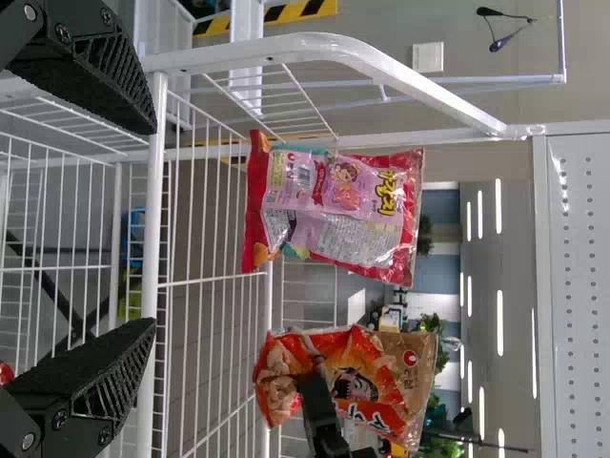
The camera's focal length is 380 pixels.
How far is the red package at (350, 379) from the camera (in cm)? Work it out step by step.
Physical span ~ 18.2 cm
Edges: (257, 365), (429, 392)
Span in the image = sqrt((429 - 257)**2 + (392 - 365)**2) = 174 px
Distance from the camera = focal length * physical span / span in the image = 380 * 18.2 / 174 = 39.7 cm
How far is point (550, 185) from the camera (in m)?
0.443
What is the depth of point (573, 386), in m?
0.422
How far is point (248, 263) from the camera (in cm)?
45.7
